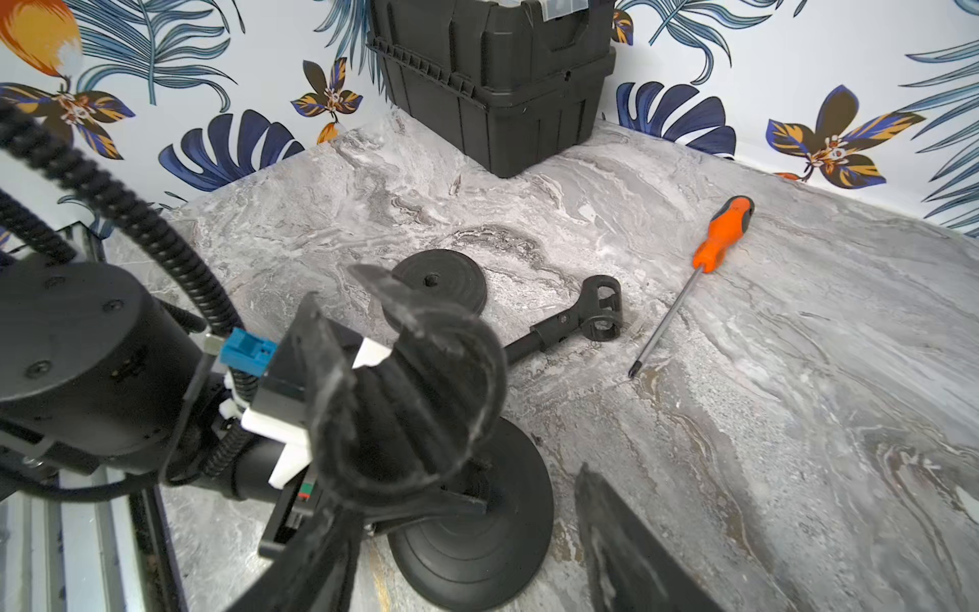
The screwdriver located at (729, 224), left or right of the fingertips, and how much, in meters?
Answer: right: 0.27
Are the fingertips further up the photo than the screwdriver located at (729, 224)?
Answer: no
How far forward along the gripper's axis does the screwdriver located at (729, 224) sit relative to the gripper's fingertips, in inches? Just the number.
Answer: 12
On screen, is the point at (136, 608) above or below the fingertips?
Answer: below
